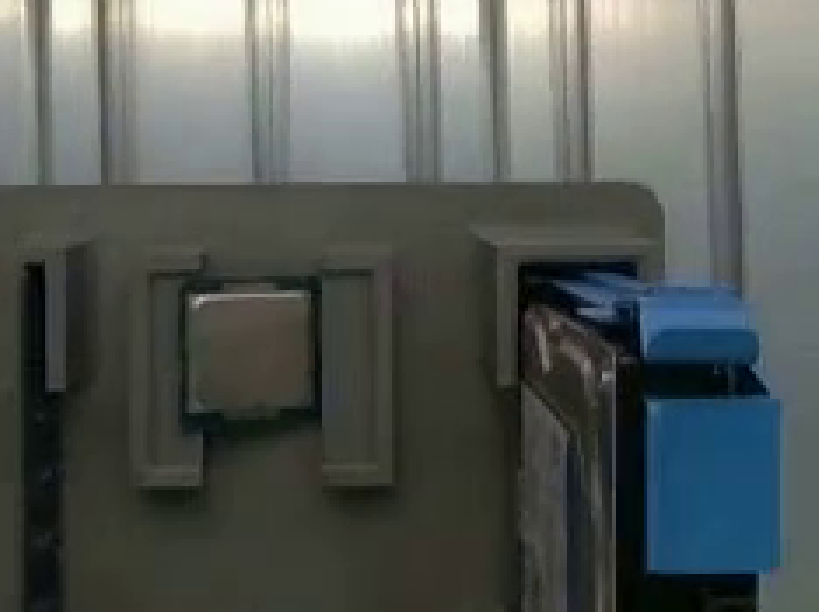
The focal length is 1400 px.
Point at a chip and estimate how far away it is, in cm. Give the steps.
Pixel: (253, 351)
Endpoints: (250, 281), (250, 421)
Apparent span = 421 − 281 = 140 px
Physical span ≈ 3.5 cm
Depth = focal length × physical span / apparent span = 1400 × 3.5 / 140 = 35.0 cm
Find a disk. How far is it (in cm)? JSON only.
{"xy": [586, 498], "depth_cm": 23.0}
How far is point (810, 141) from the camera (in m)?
0.372
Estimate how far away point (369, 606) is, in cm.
35.5
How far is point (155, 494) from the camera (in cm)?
35.4
